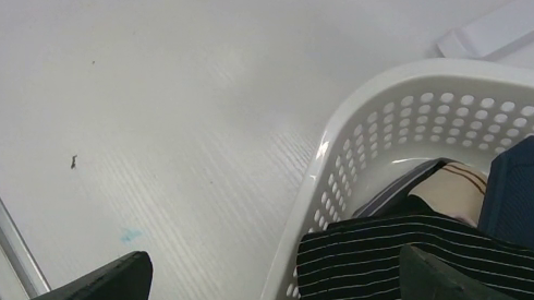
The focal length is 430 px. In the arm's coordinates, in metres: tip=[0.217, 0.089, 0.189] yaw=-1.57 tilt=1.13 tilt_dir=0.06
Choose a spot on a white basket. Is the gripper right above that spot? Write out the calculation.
White basket: pixel (462, 110)
Spot straight below the gripper: (297, 276)
Gap right in the picture ≈ 0.100 m
Gap up in the picture ≈ 0.103 m
Picture right, in the arm's axes = (cos(yaw), sin(yaw)) = (cos(-1.57), sin(-1.57)) = (0.001, -1.000)
Picture up, in the arm's axes = (-sin(yaw), cos(yaw)) = (1.000, 0.001)
Move = gap right × picture right + gap up × picture up = 0.100 × (0.001, -1.000) + 0.103 × (1.000, 0.001) = (0.103, -0.100) m
Goal = tip + move = (0.217, 0.089) + (0.103, -0.100) = (0.320, -0.011) m
Distance to move = √(0.103² + (-0.100)²) = 0.144 m
Lined up (within 0.02 m)? 0.144 ≥ 0.02, so no
